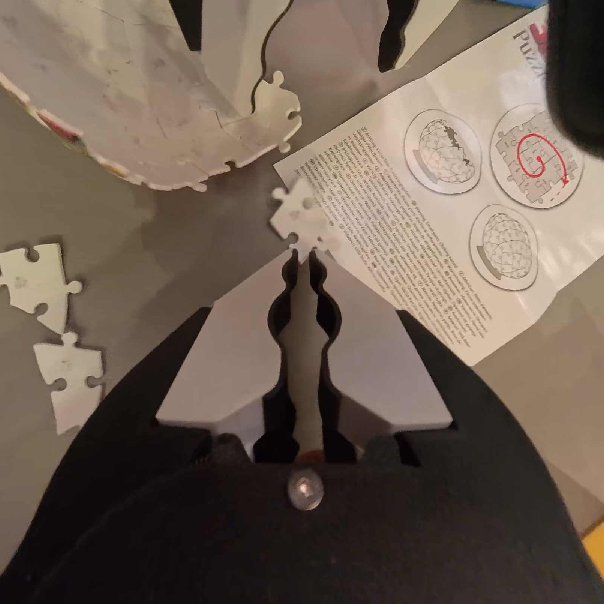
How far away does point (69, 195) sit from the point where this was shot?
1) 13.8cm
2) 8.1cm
1

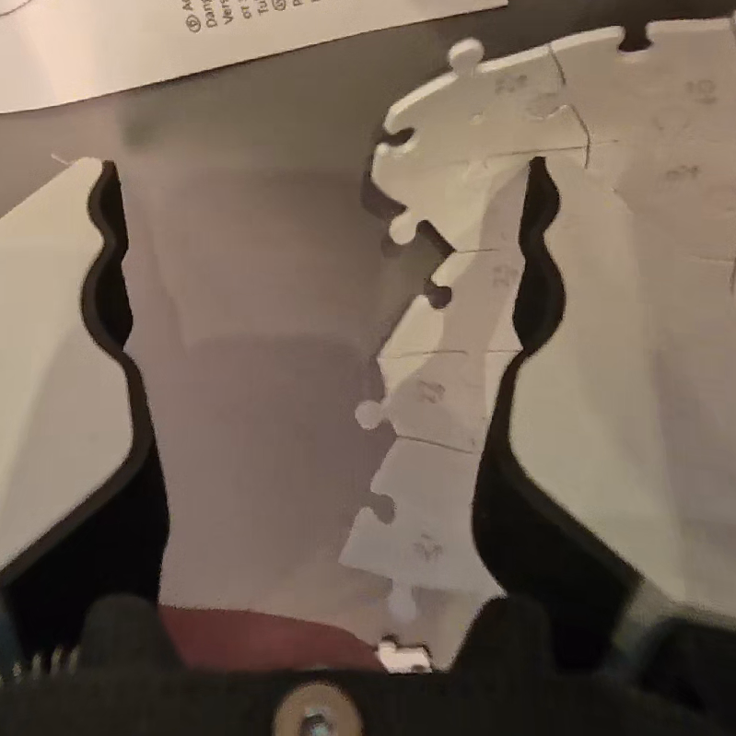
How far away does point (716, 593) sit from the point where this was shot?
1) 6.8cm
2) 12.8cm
1

